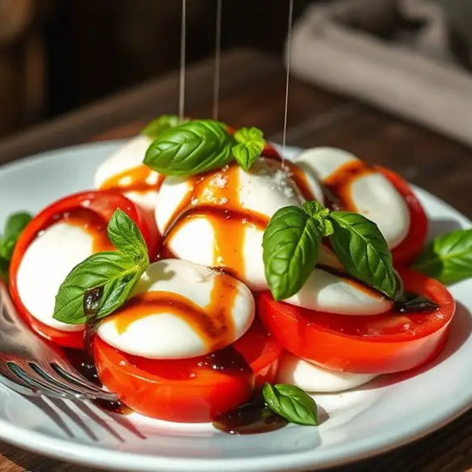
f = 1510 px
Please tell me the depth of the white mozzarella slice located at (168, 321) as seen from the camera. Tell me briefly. 0.574 m.
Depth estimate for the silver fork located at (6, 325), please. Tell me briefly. About 0.637 m from the camera.
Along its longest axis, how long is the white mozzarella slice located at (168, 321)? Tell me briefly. 0.059 m or so.
